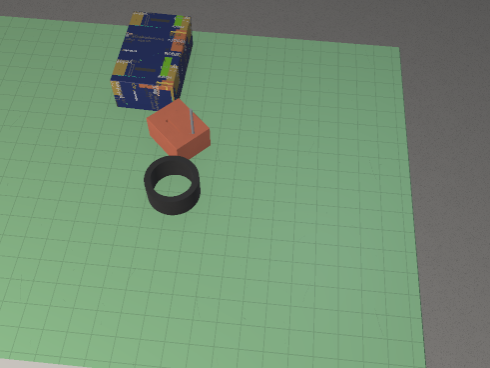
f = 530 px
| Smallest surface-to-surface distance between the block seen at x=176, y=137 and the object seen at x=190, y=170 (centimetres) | 0.8 |
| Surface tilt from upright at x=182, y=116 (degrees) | 90 |
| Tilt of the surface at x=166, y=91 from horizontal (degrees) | 88 |
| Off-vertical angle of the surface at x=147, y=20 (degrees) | 90 |
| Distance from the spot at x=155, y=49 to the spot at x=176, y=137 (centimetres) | 20.8 |
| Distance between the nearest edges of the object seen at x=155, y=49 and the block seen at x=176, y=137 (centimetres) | 1.1 |
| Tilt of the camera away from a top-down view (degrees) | 32 |
